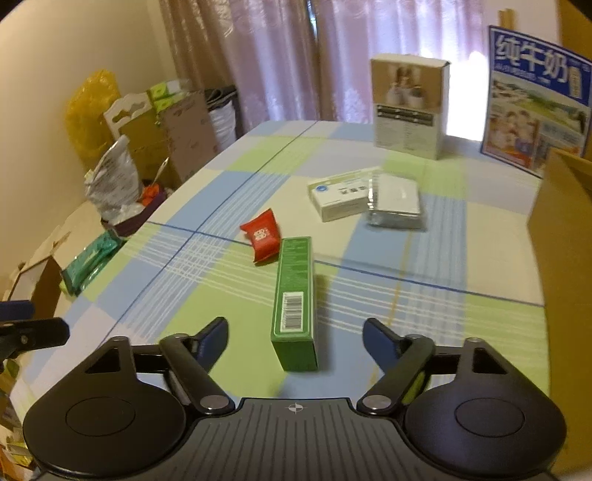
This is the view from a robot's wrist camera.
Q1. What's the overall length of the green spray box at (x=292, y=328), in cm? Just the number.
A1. 11.7

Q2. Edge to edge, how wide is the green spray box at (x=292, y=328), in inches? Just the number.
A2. 1.2

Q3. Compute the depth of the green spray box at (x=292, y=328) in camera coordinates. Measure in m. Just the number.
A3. 0.188

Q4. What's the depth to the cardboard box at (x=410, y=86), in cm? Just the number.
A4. 35.6

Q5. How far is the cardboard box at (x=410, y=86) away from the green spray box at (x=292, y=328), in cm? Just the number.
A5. 40.7

